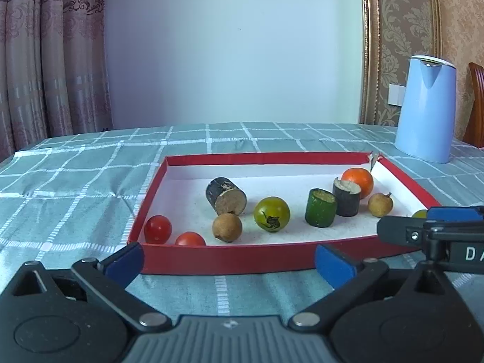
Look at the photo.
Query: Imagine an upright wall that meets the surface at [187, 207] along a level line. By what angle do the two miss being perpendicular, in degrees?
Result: 0
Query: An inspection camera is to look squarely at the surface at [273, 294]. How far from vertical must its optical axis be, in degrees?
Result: 0
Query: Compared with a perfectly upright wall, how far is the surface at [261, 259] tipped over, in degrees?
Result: 6
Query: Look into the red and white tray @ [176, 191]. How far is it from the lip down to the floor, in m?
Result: 0.031
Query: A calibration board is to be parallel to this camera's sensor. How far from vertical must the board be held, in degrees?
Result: 26
